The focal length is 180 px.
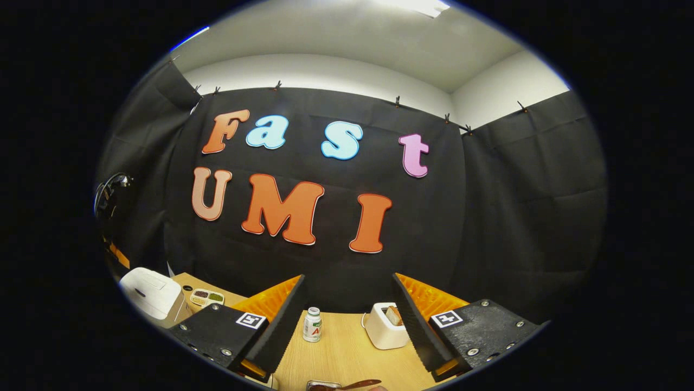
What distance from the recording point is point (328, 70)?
1472mm

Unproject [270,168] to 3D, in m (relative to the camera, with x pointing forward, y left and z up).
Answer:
(0.765, 0.377, 0.165)

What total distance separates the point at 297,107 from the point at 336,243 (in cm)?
84.9

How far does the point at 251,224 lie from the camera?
72.3 cm

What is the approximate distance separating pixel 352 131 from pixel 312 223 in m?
0.562

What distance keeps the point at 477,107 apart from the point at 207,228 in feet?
9.811

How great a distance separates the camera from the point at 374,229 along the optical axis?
0.803 metres

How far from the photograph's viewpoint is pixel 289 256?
734 millimetres

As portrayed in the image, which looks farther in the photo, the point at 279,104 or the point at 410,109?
the point at 410,109

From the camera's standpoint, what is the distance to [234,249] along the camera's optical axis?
69.7 cm

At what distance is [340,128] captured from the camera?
2.751 ft

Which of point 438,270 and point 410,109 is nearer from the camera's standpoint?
point 438,270

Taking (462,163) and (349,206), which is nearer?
(349,206)

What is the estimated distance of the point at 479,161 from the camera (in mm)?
817

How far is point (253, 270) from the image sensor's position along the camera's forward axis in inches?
27.60

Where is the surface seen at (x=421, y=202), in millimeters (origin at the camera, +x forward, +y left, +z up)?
(859, -386, -20)

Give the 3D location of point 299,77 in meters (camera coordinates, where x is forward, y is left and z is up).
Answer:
(1.410, 0.548, 1.525)

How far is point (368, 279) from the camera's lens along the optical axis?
76.6 cm

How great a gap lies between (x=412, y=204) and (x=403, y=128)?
0.506 metres

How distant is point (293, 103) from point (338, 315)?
126.7 centimetres

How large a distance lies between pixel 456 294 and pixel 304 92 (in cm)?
154.9
